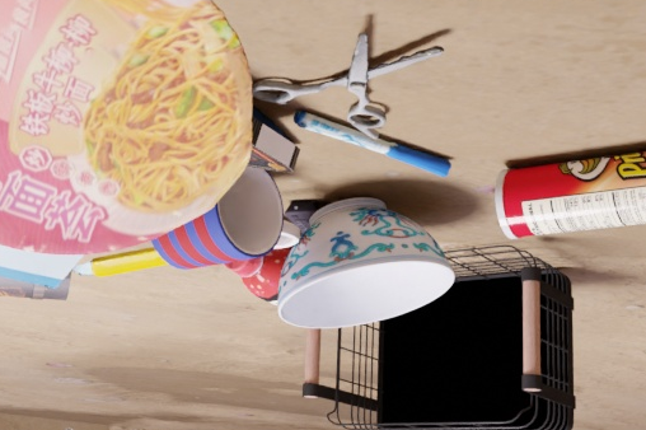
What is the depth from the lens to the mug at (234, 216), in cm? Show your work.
Edge pixels: (167, 264), (274, 180)
Physical size parallel to the image plane: about 10.6 cm
Apparent size = sqrt((274 - 167)^2 + (264 - 180)^2) = 136 px
Focal length: about 1170 px
Depth = focal length * physical size / apparent size = 1170 * 10.6 / 136 = 91.2 cm
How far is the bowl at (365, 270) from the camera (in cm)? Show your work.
Edge pixels: (281, 277), (456, 277)
Physical size parallel to the image plane: about 14.2 cm
Apparent size = 456 - 281 = 175 px
Depth = focal length * physical size / apparent size = 1170 * 14.2 / 175 = 94.9 cm
